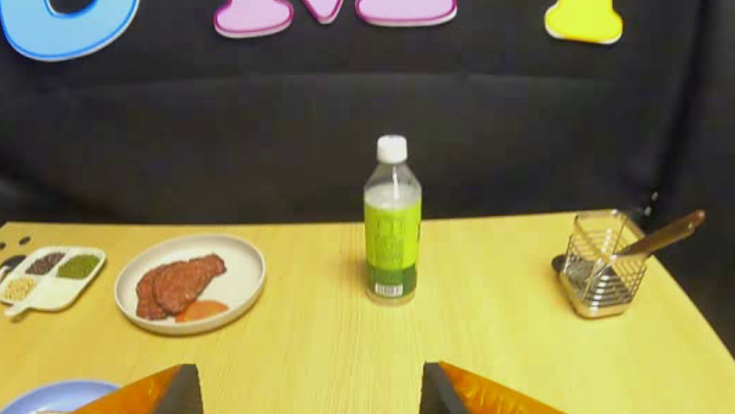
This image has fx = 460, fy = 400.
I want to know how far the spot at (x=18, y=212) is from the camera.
744 mm
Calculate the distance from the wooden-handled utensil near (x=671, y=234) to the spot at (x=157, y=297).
566 mm
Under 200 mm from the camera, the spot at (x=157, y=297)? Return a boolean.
false
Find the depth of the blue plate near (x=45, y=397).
320 mm
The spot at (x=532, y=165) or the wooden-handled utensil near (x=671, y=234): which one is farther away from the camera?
the spot at (x=532, y=165)
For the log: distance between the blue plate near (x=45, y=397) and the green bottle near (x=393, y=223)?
403 mm
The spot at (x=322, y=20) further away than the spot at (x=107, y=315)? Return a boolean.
true
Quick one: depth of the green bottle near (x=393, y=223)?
448 mm
